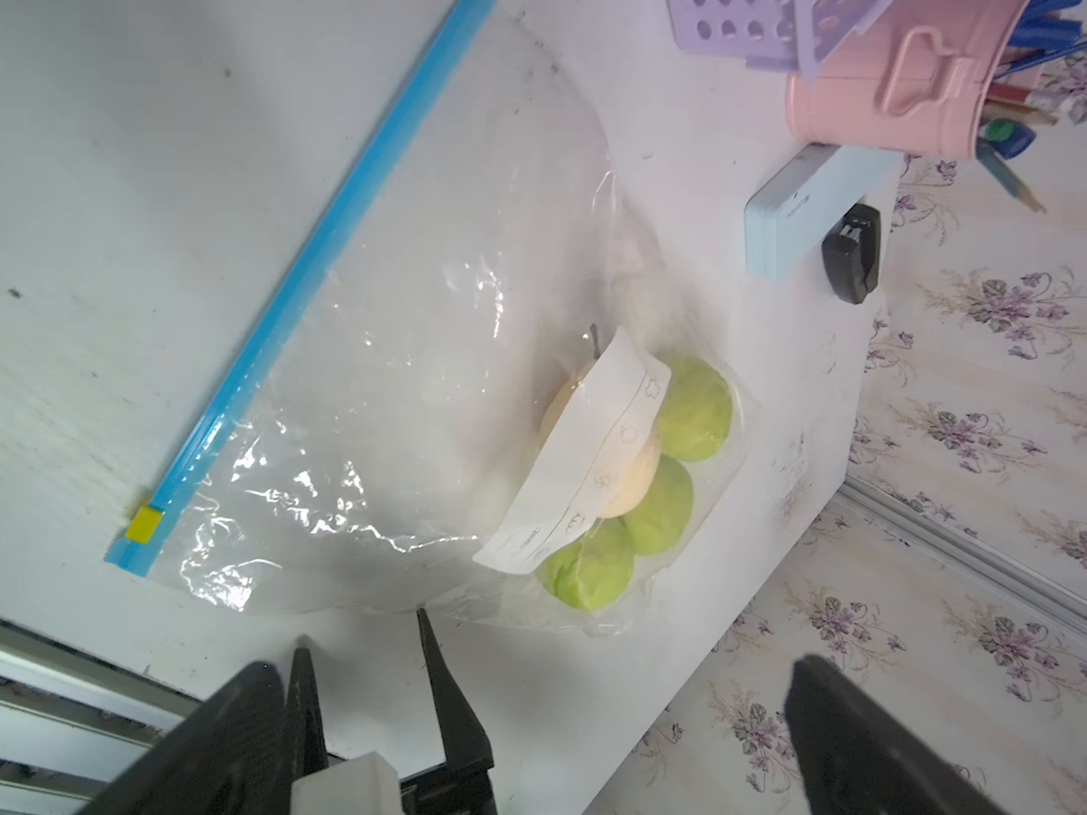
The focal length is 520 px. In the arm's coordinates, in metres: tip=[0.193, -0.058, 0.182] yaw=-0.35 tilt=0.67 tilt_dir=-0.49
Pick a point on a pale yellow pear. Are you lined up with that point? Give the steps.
Pale yellow pear: at (630, 488)
Where the gripper would land, going straight down: (276, 336)
Gap right in the image ≈ 0.150 m
Gap up in the image ≈ -0.111 m
Image right, in the arm's axes = (cos(yaw), sin(yaw)) = (cos(-0.35), sin(-0.35)) = (0.939, -0.343)
Image up, in the arm's axes = (-sin(yaw), cos(yaw)) = (0.343, 0.939)
Move = gap right · image right + gap up · image up = 0.150 · (0.939, -0.343) + (-0.111) · (0.343, 0.939) = (0.103, -0.156) m
Target = tip + move = (0.193, -0.058) + (0.103, -0.156) = (0.296, -0.214) m
Length of the move = √(0.103² + (-0.156)²) = 0.187 m
Lined up (within 0.02 m)? 0.187 ≥ 0.02, so no
